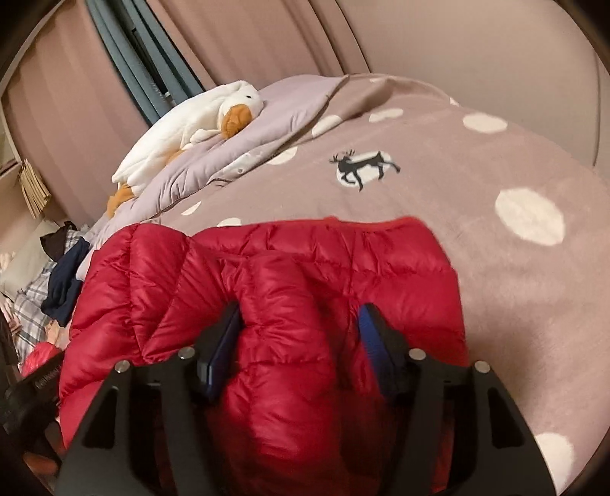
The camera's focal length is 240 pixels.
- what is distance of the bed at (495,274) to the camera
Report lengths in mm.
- 108 millimeters.
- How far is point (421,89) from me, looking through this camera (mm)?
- 357 millimeters.
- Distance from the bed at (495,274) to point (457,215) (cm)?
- 6.0 centimeters.
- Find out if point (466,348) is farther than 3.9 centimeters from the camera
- Yep.
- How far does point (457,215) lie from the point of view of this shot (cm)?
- 15.1 centimeters.
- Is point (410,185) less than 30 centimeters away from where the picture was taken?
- Yep.
